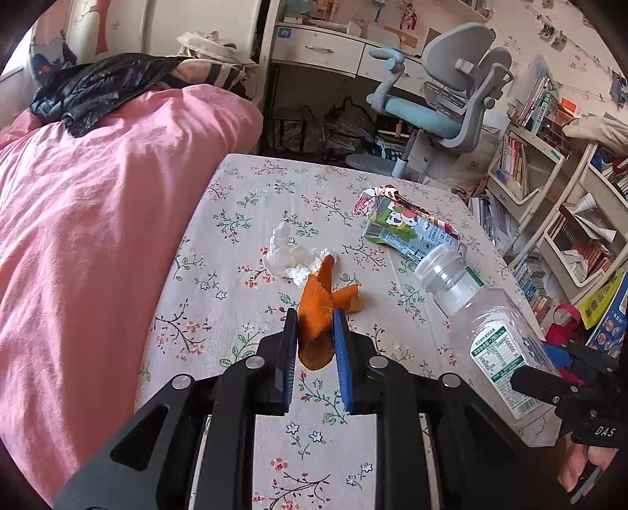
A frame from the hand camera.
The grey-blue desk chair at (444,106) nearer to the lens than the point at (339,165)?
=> Yes
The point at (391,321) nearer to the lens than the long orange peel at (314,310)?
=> No
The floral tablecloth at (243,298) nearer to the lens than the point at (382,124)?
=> Yes
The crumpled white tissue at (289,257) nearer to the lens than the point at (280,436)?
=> No
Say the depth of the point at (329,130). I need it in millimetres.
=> Approximately 1373 millimetres
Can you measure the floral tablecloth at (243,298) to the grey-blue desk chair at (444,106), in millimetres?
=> Approximately 876 millimetres
